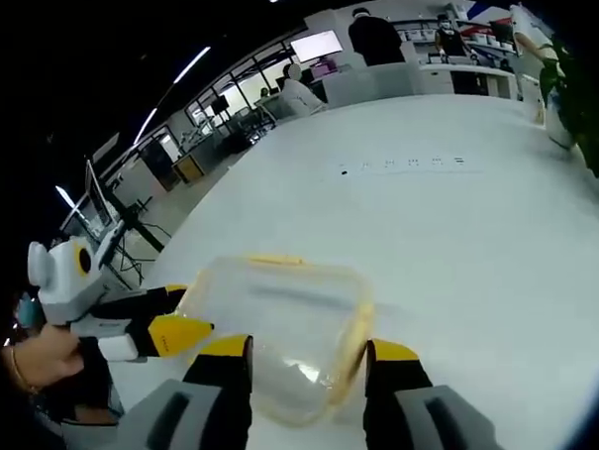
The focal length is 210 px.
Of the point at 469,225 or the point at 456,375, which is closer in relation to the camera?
the point at 456,375

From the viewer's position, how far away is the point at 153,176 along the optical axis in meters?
4.795

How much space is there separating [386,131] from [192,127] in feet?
19.788

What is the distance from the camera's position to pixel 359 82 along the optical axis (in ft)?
2.336

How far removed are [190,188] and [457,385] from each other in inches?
191.23

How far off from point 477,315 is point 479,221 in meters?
0.116

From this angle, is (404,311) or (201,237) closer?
(404,311)

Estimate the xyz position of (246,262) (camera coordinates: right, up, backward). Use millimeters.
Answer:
(-59, -40, -222)

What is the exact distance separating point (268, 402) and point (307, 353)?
5.8 centimetres

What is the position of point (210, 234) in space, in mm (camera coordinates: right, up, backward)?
(-196, -18, -430)

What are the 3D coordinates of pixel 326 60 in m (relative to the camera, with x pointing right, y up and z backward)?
(0.326, 2.214, -2.145)

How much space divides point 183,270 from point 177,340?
0.303 m

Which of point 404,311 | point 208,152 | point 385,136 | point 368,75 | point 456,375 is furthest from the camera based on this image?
point 208,152

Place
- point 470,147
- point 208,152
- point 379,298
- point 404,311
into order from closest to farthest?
point 404,311 → point 379,298 → point 470,147 → point 208,152

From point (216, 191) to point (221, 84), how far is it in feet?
18.436

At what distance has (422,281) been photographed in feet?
0.553

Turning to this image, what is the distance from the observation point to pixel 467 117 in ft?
1.183

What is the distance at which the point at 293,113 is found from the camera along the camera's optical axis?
1905 mm

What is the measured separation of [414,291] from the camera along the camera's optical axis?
0.165 m

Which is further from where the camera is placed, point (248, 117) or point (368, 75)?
point (248, 117)

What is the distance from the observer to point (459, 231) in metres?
0.182

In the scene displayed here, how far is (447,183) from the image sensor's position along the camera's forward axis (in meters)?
0.239

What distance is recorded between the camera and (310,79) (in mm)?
2372
